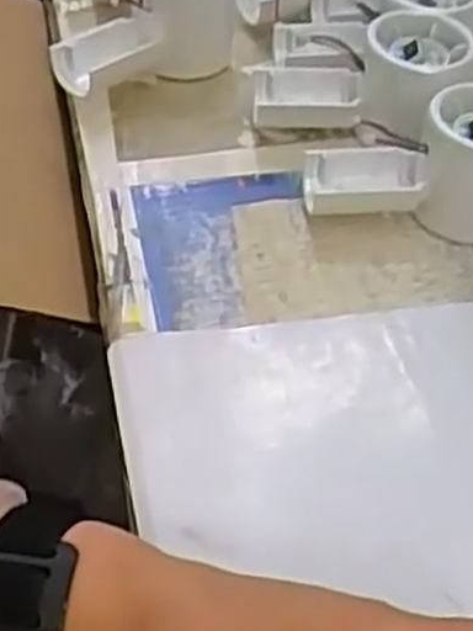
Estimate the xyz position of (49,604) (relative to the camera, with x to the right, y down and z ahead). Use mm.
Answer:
(-55, 85, 276)

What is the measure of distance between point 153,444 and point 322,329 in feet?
0.317

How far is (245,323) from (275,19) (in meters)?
0.241

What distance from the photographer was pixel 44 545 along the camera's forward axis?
0.935ft

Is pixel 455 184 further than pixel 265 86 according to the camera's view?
No

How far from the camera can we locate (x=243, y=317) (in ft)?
1.426

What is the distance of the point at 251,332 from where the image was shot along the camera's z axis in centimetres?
42.6

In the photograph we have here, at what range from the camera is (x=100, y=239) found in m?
0.467

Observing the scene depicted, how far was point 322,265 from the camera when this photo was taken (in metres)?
0.464

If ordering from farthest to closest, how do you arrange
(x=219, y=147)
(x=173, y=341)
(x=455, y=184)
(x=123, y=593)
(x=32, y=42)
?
(x=32, y=42) > (x=219, y=147) > (x=455, y=184) > (x=173, y=341) > (x=123, y=593)

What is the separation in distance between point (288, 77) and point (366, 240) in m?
0.112

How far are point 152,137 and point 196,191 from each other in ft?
0.169

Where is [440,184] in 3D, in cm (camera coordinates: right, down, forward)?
(10.0, -6.4, 47.1)

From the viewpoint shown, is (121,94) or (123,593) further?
(121,94)

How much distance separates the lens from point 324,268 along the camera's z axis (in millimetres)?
464

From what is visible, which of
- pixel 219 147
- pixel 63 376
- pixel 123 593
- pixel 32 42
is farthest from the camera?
pixel 63 376

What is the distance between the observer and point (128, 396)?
40.1 cm

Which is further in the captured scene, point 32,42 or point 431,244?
point 32,42

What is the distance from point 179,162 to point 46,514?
26.6cm

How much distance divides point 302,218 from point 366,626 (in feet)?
0.879

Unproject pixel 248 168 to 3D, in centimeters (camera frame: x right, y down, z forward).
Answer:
(0.6, -7.8, 51.6)

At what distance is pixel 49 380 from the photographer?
2.918 ft

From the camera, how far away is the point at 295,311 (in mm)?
440
